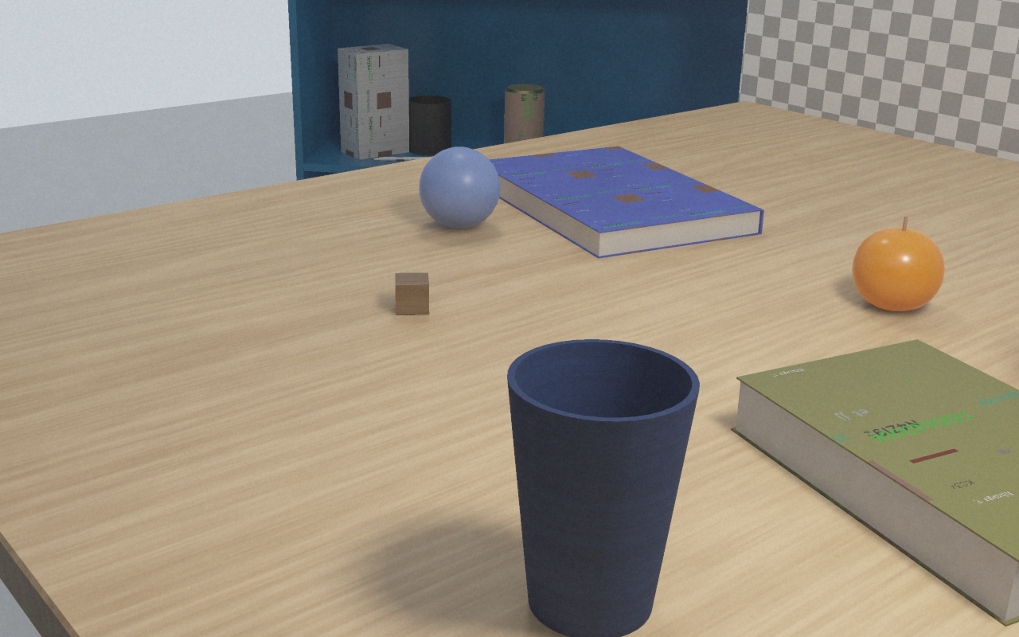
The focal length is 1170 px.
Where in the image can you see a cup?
(597, 477)

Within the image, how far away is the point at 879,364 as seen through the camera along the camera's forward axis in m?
0.655

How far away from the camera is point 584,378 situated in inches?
19.49

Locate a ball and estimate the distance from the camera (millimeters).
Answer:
[459,187], 928 millimeters

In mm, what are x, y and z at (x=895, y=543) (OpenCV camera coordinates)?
(179, 104, 544)

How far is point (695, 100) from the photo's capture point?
6.721ft

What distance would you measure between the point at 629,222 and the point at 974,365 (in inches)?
11.51

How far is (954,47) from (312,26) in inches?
42.30

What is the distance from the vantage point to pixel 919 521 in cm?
52.8

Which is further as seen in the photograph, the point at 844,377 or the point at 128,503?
the point at 844,377

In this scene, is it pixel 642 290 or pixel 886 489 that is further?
pixel 642 290

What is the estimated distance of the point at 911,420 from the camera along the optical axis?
59.2cm

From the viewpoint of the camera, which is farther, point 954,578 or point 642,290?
point 642,290

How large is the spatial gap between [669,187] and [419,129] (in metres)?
1.026

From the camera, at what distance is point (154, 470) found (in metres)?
0.593

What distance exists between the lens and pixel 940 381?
636 mm

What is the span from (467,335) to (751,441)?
211 mm

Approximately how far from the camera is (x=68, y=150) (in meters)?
4.481

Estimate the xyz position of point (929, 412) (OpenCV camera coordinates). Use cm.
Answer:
(21.5, 4.8, 60.0)
